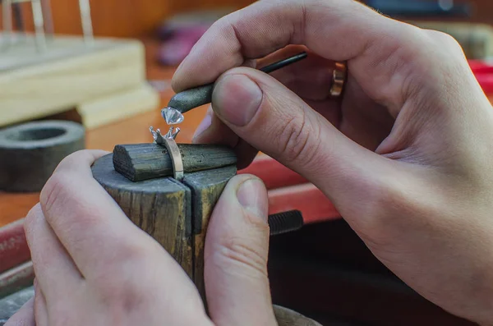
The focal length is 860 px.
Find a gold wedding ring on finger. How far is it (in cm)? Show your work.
Position in the image: (338, 79)
Opposite edges: (334, 97), (342, 62)
Apparent size = √((342 - 334)² + (97 - 62)²) = 36 px
True size ≈ 1.4 cm
Depth = focal length · true size / apparent size = 860 · 1.4 / 36 = 33.4 cm
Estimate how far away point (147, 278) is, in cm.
23.8
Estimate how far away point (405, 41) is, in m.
0.293
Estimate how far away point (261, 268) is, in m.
0.252
